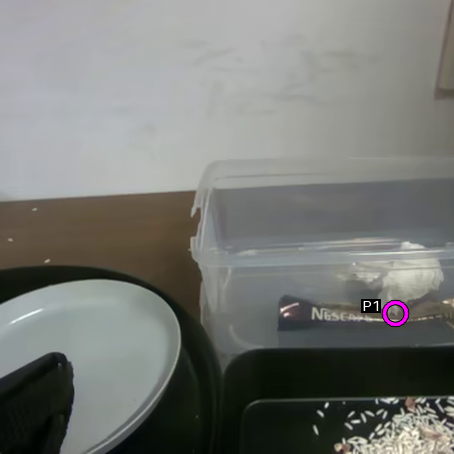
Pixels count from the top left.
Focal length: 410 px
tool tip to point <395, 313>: 250 mm
